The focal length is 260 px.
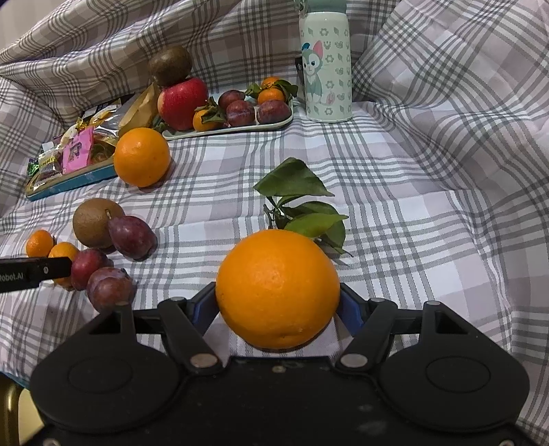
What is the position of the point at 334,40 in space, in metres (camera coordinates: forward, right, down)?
(0.245, 0.064, -0.222)

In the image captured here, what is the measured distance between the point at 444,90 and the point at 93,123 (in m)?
0.537

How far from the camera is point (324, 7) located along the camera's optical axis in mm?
219

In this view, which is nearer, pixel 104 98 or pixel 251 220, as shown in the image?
pixel 251 220

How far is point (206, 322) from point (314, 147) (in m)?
0.233

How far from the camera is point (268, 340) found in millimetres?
110

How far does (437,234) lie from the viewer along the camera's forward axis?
184 mm

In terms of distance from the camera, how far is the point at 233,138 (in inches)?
12.08

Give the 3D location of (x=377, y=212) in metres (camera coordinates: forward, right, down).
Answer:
(0.212, 0.083, -0.011)

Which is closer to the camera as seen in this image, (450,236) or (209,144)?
(450,236)

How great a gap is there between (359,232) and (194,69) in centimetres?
37.6

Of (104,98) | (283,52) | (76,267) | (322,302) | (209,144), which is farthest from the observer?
(104,98)

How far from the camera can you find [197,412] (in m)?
0.039

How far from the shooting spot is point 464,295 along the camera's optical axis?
0.484 ft

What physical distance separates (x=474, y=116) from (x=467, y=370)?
0.204 m

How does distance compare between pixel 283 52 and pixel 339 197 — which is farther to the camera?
pixel 283 52

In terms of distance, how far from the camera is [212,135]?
0.313 meters

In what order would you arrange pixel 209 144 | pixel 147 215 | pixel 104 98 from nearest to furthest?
pixel 147 215
pixel 209 144
pixel 104 98

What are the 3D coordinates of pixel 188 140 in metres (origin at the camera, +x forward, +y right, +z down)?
(0.309, -0.122, -0.112)

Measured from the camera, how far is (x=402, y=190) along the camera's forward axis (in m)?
0.225

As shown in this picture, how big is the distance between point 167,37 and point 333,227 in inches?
16.23

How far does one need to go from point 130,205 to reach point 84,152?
0.158m

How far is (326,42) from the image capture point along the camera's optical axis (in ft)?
0.807
